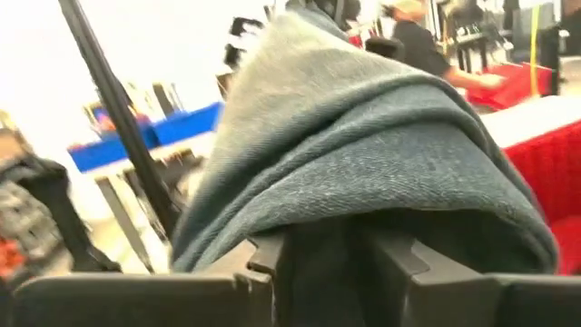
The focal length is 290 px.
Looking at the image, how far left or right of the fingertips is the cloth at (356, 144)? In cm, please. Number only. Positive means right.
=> 0.7
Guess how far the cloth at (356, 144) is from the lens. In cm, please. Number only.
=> 8.3
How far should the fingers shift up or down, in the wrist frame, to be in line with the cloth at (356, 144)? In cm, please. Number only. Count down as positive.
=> -3.2
